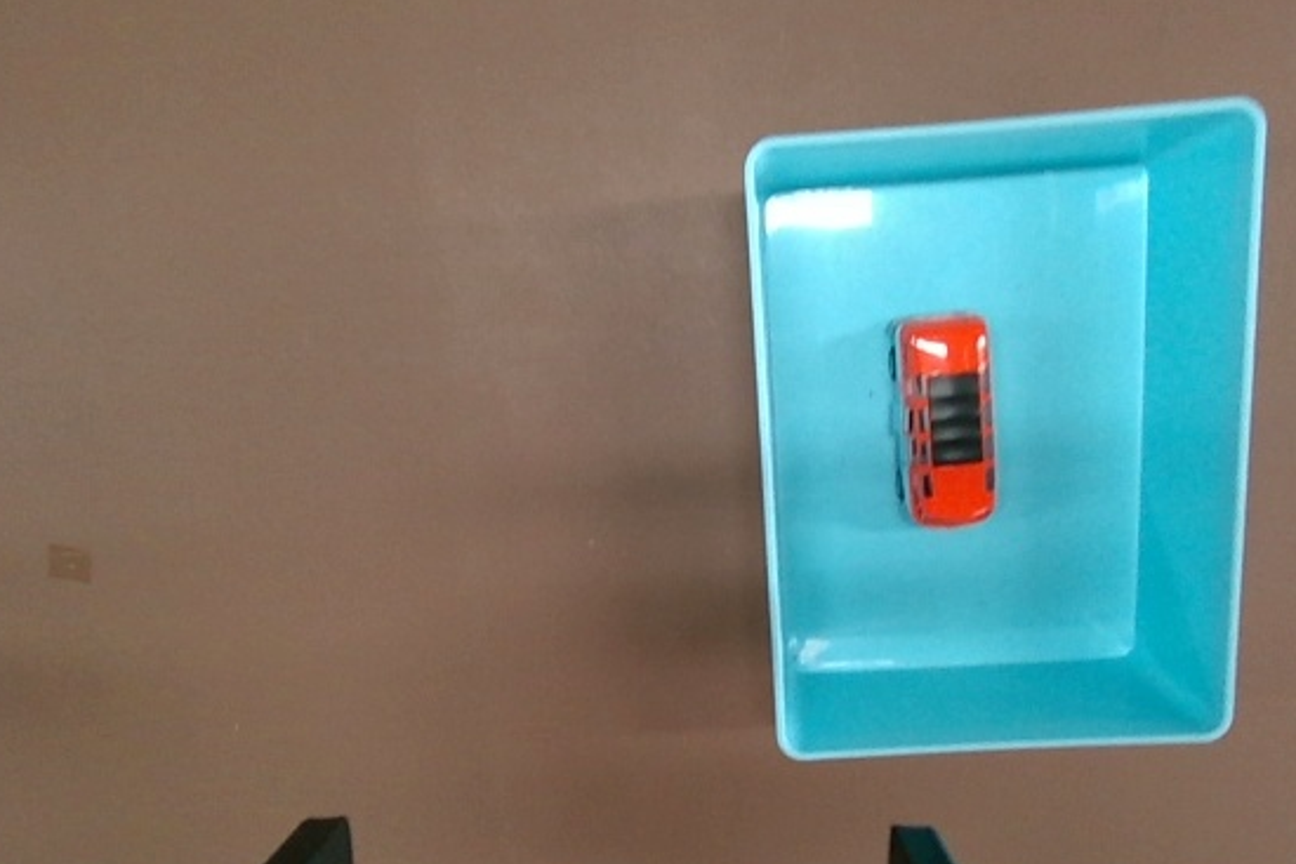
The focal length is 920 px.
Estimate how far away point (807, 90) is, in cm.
51.3
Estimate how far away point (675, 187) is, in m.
0.53
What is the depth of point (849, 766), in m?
0.60
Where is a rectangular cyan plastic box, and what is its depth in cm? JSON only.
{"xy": [1068, 620], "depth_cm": 56.5}
